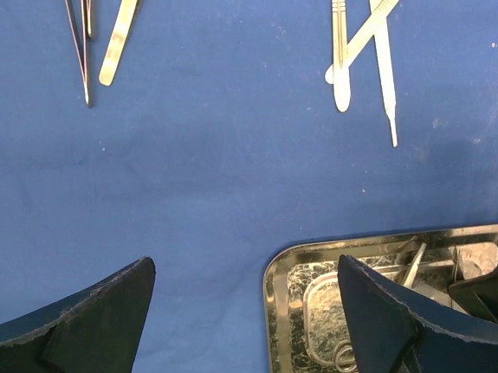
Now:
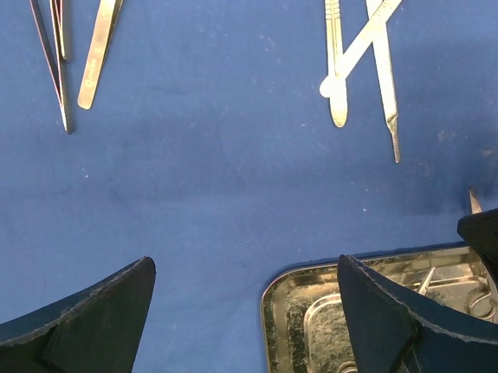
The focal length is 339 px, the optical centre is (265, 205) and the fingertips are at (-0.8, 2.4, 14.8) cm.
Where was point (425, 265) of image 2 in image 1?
[418, 247]
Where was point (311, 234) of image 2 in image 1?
[313, 213]
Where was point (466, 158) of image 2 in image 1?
[457, 145]
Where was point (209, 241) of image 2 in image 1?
[216, 215]
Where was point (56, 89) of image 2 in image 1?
[81, 65]
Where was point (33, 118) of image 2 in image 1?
[55, 92]
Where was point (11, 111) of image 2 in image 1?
[36, 84]
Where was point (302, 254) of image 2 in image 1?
[304, 232]
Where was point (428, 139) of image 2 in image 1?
[423, 127]
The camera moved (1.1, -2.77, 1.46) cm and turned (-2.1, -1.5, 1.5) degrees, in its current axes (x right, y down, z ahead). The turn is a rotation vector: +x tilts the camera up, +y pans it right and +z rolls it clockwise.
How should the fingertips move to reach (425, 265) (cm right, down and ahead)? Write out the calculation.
In image 1: (418, 247)
Lens distortion: small
With the camera's turn undone = (418, 247) rotated by (2.1, 1.5, -1.5) degrees = (429, 231)
Disparity in y = 231 - 265 = -34 px
Pixels from centre = 231 - 205 = 26 px
Depth = (focal length · move down - pixels from centre · move ahead) / disparity = (339 · (-2.77) - 26 · 1.46) / (-34) = (-939.03 - 37.96) / (-34) = -976.99 / (-34) = 28.7 cm
Right of the camera ≈ 13.7 cm
Down from the camera ≈ 5.2 cm
From the fingertips = (right, down, depth) - fingertips = (13.7, 5.2, 28.7) - (-0.8, 2.4, 14.8) = (14.5, 2.8, 13.9) cm
Between the fingers? no
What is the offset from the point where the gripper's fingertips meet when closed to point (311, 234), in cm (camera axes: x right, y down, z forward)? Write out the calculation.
In image 1: (313, 213)
Lens distortion: small
With the camera's turn undone = (313, 213) rotated by (2.1, 1.5, -1.5) degrees = (322, 199)
Disparity in y = 199 - 234 = -35 px
Pixels from centre = 199 - 205 = -6 px
Depth = (focal length · move down - pixels from centre · move ahead) / disparity = (339 · (-2.77) - (-6) · 1.46) / (-35) = (-939.03 - (-8.76)) / (-35) = -930.27 / (-35) = 26.6 cm
Right of the camera = (x - centre x) · depth / focal length = (311 - 265) · 26.6 / 339 = 3.6 cm
Down from the camera = (y - centre y) · depth / focal length = (234 - 205) · 26.6 / 339 = 2.3 cm
From the fingertips = (right, down, depth) - fingertips = (3.6, 2.3, 26.6) - (-0.8, 2.4, 14.8) = (4.4, -0.1, 11.8) cm
Between the fingers? no
